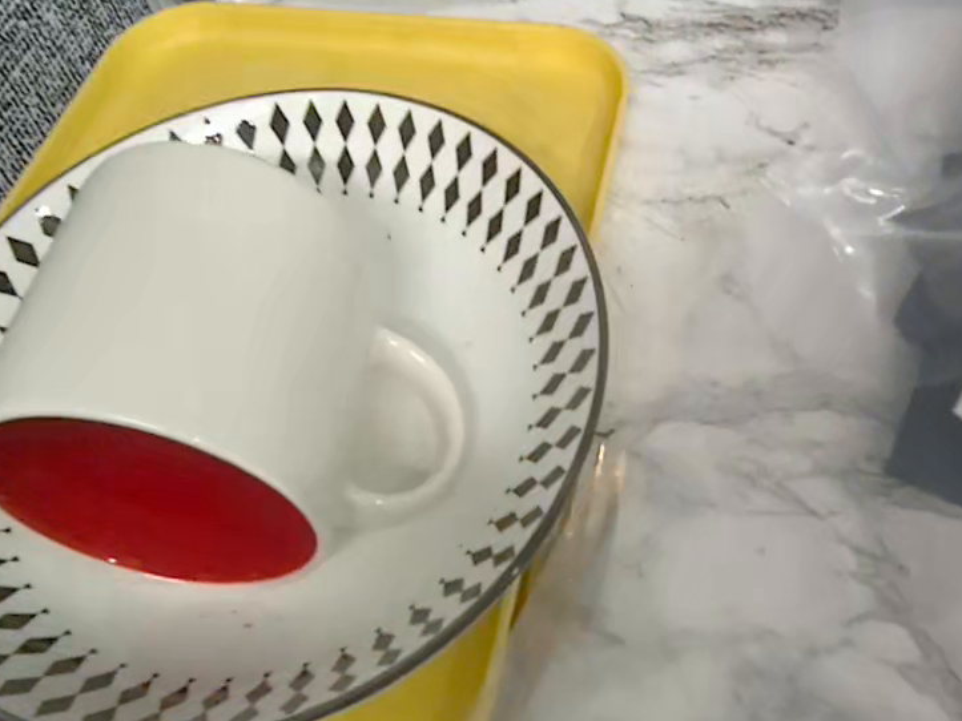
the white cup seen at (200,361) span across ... 111 mm
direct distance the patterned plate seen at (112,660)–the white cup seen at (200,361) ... 83 mm
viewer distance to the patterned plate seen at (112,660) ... 223 mm
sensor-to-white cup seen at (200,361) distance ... 191 mm
